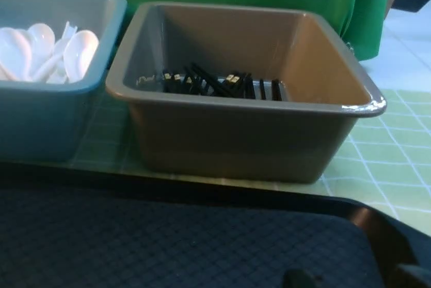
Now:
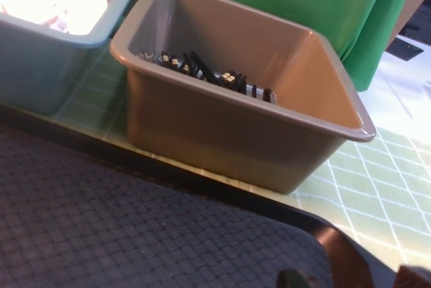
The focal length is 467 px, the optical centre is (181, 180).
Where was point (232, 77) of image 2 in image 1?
[236, 78]
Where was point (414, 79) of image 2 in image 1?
[428, 30]
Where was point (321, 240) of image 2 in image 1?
[357, 222]
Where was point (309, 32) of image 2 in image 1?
[303, 14]
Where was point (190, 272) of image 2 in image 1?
[228, 285]
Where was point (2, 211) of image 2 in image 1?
[38, 265]
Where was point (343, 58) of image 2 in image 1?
[344, 30]
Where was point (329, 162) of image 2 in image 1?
[351, 139]
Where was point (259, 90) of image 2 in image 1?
[267, 82]
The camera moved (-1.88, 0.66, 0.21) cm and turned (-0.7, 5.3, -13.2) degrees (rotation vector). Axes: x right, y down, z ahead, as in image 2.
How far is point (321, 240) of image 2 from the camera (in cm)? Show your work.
Same point in image 1: (357, 222)
Lens distortion: small
With the camera's turn undone = (357, 222) rotated by (0.7, -5.3, 13.2) degrees = (296, 248)
Parallax in x = 296 - 321 = -25 px
Pixels from centre = 296 - 181 = 115 px
Depth = (focal length * move right - pixels from centre * move ahead) / parallax = (467 * (-1.88) - 115 * 0.21) / (-25) = (-877.96 - 24.15) / (-25) = -902.11 / (-25) = 36.1 cm
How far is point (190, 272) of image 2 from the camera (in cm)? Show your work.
Same point in image 1: (228, 285)
Lens distortion: small
With the camera's turn undone = (228, 285) rotated by (0.7, -5.3, 13.2) degrees = (161, 282)
Parallax in x = 161 - 190 = -29 px
Pixels from centre = 161 - 181 = -20 px
Depth = (focal length * move right - pixels from centre * move ahead) / parallax = (467 * (-1.88) - (-20) * 0.21) / (-29) = (-877.96 - (-4.2)) / (-29) = -873.76 / (-29) = 30.1 cm
